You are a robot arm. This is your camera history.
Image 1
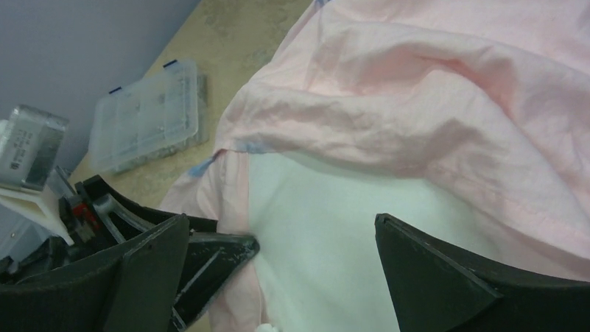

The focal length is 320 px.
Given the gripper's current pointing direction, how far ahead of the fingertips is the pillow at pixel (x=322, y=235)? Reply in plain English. About 3.3 cm.
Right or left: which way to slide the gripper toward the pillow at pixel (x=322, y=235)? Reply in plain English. For the pillow at pixel (x=322, y=235), it's right.
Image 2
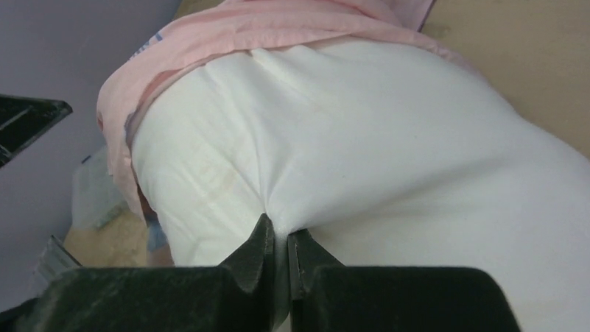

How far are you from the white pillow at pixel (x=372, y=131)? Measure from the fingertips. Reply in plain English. About 6.5 cm straight-line.
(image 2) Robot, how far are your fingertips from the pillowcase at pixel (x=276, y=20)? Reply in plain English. Something like 14.0 cm.
